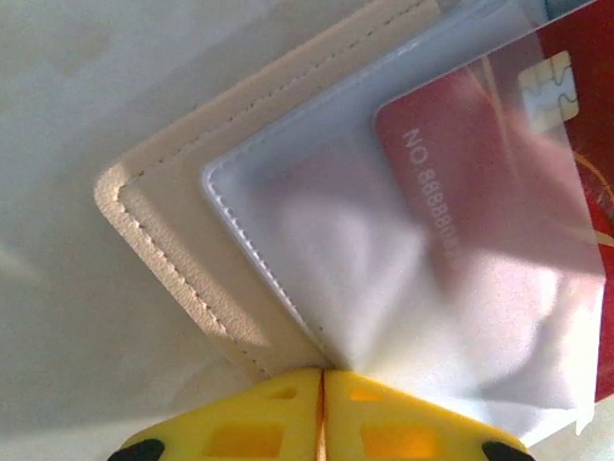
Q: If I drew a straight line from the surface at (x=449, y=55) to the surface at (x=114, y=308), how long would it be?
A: around 0.07 m
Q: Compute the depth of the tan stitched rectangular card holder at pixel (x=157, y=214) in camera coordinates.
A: around 0.07 m
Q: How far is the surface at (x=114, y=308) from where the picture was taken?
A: around 0.08 m
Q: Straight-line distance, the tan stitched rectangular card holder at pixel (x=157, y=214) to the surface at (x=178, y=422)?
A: around 0.03 m
